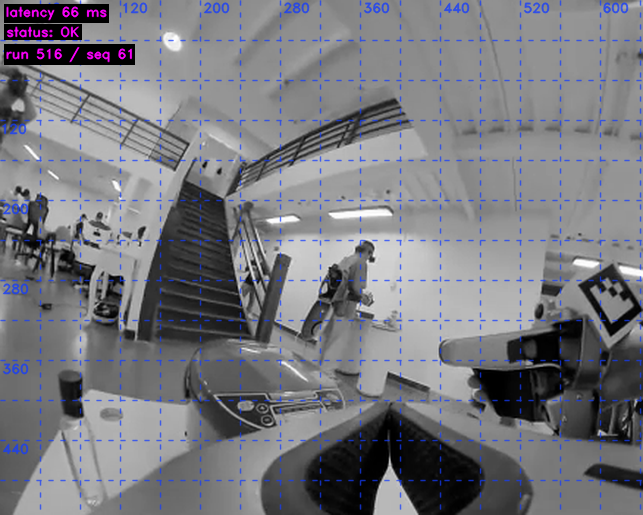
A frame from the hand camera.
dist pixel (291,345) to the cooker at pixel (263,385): 11.1 ft
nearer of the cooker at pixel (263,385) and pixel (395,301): the cooker at pixel (263,385)
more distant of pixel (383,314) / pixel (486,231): pixel (383,314)
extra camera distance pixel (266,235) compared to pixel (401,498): 19.8 ft
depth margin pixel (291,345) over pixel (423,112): 6.6 ft
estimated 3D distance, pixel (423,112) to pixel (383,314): 8.3 ft
